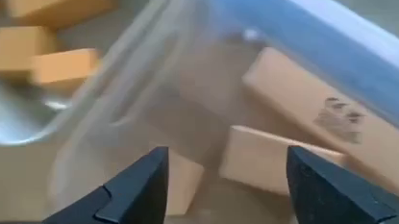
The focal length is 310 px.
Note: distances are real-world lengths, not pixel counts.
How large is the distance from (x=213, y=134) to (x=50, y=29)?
0.436 feet

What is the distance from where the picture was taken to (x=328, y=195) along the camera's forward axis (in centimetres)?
7.8

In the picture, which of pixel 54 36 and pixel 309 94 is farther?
pixel 54 36

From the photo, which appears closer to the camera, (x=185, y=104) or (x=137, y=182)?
(x=137, y=182)

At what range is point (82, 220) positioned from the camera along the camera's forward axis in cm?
5.9

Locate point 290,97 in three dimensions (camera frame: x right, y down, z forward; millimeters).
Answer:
(55, -9, 188)

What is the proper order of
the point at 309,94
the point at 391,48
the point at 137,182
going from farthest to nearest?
the point at 309,94 → the point at 391,48 → the point at 137,182

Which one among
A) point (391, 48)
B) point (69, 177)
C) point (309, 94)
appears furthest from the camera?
point (309, 94)

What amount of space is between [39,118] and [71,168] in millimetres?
105

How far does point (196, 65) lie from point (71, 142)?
10.9 centimetres

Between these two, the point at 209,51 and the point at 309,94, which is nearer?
the point at 309,94

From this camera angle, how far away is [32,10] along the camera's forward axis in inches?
7.59

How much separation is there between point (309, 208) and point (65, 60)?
0.124 meters

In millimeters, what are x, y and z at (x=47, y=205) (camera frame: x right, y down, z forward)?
(-101, 62, 208)

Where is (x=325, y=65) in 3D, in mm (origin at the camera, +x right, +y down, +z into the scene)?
(78, -29, 192)

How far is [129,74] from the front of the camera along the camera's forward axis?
13.6 cm

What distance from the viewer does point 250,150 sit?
0.169 meters

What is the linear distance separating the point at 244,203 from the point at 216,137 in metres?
0.047

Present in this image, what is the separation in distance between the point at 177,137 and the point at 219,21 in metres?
0.083

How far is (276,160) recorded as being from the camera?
0.548 feet

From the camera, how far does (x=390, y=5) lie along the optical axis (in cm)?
20.7

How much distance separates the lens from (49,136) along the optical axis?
0.131 meters

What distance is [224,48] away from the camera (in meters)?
0.214
